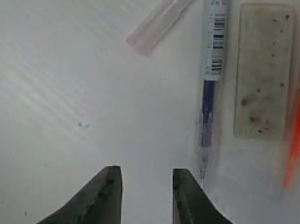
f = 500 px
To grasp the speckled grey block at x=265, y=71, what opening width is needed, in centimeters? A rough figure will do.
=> 2 centimeters.
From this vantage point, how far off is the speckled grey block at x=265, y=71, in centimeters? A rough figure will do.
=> 20 centimeters.
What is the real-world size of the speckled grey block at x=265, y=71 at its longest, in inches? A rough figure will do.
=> 2 inches.
